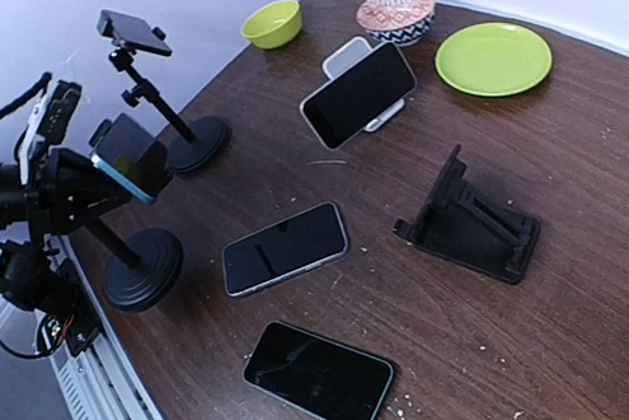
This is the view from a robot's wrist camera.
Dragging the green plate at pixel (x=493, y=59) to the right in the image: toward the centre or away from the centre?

away from the centre

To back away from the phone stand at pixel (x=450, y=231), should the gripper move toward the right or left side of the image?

left

